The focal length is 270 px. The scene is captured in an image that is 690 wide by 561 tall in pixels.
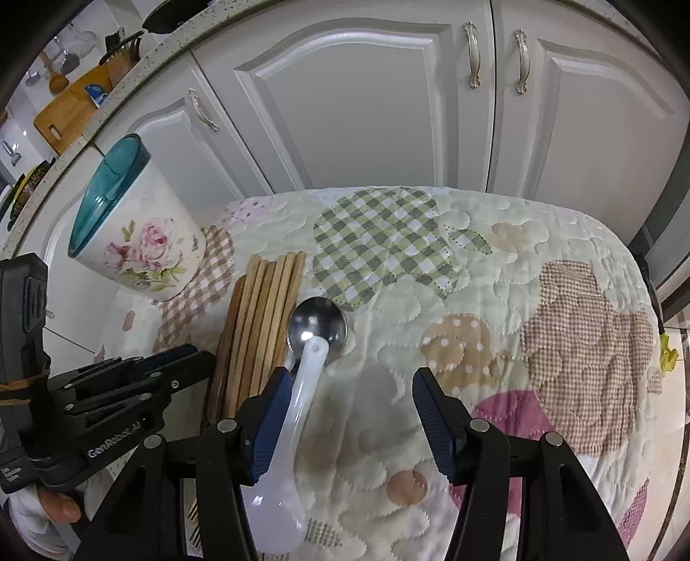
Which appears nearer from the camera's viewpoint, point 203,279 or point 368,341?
point 368,341

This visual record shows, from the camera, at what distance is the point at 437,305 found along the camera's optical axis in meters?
0.154

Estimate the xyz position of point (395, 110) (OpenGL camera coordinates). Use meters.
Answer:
(0.073, 0.300, -0.323)

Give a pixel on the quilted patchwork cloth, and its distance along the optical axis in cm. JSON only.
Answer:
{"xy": [496, 302], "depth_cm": 14.4}

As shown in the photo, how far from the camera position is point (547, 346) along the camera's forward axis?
0.407 feet

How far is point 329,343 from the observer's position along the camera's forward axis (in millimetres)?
152

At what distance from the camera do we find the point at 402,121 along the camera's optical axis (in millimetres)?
340

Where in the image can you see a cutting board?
(68,107)

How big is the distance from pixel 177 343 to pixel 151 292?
6.6 centimetres

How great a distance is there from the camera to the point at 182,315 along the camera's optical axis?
0.682 ft

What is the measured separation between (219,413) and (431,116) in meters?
0.455

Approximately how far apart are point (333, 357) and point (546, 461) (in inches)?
4.89

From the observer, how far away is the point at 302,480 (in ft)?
0.417

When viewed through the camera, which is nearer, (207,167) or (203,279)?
(203,279)

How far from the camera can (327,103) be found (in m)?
0.328

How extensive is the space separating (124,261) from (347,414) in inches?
8.16

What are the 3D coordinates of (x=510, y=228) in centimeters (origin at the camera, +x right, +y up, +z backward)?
(11.8, 5.6, -16.1)

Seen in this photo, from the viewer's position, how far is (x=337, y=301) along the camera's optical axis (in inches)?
6.82

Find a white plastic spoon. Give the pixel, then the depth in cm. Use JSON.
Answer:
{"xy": [297, 413], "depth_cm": 14.4}

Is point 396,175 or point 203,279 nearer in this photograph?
point 203,279
